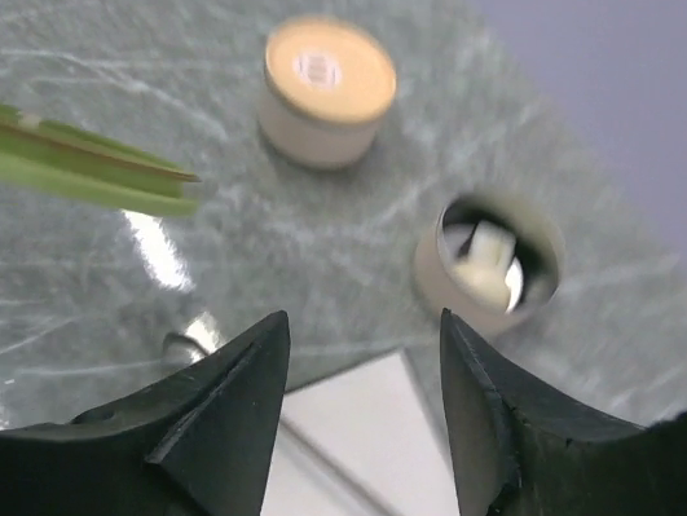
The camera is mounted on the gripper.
Q1. how far is the spot at 387,252 from the spot at 483,252 in real life
In cm, please. Digits only.
A1. 8.5

Q2. how far is the spot at 25,252 from the spot at 522,353 in real life
In cm, please. Digits only.
A2. 40.1

Q3. how far is the spot at 373,503 from the spot at 192,225 in real life
In cm, please. Digits only.
A3. 25.1

Q4. Give the depth of the spot at 25,252 relative to the camera. In cm, please. Digits only.
A4. 37.8

Q5. The spot at 124,334 nearer to the lens than the spot at 387,252? Write 1 for yes and 0 for no.
A5. 1

Q6. camera to the spot at 373,503 distance pls
In cm, please. Digits only.
A6. 34.1

Q7. Check: the spot at 522,353 nearer than 30 cm to camera? Write 1 for yes and 0 for no.
A7. 0

